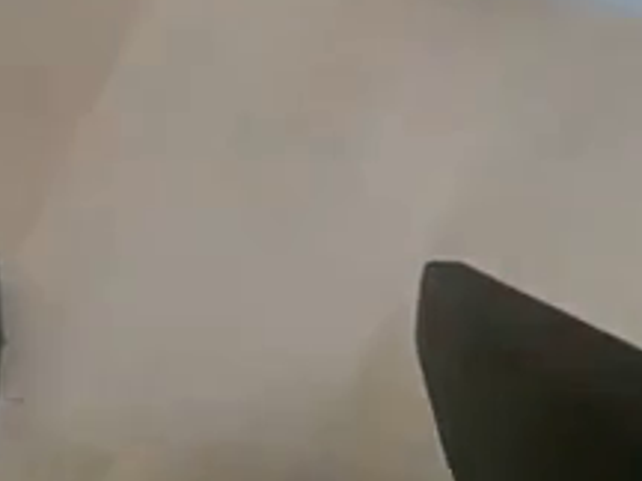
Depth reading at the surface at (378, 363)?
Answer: The surface at (378, 363) sits about 27.1 cm away.
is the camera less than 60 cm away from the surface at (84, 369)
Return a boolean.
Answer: true
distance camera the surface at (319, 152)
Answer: Roughly 25.5 cm.
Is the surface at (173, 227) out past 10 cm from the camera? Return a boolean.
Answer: true
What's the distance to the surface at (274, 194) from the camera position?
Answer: 25.5 cm or so.
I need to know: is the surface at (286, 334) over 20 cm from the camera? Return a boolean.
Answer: true
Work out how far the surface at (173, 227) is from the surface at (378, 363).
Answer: Just about 6.7 cm.
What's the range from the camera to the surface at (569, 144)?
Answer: It's 26.6 cm away.
